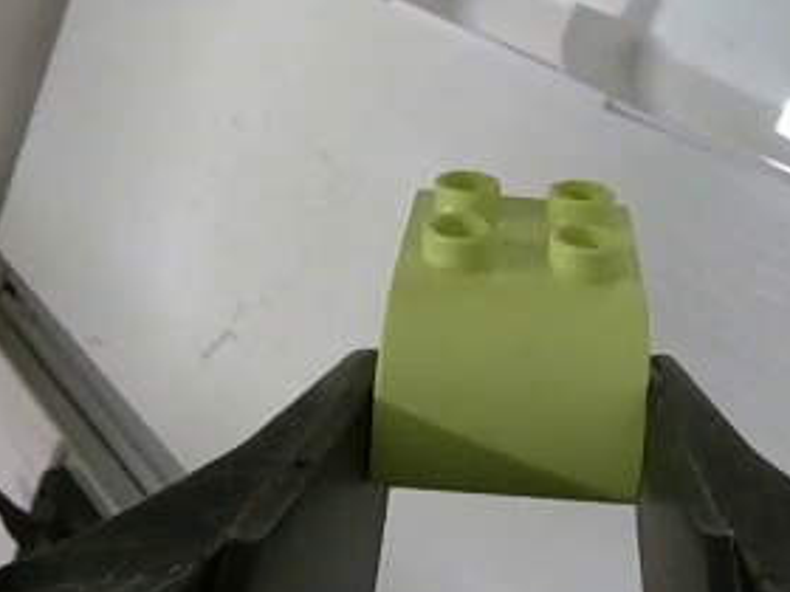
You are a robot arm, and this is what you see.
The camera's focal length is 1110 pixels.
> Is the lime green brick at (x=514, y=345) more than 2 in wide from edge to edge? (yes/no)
no
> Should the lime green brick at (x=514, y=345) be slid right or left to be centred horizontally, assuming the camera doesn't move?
left
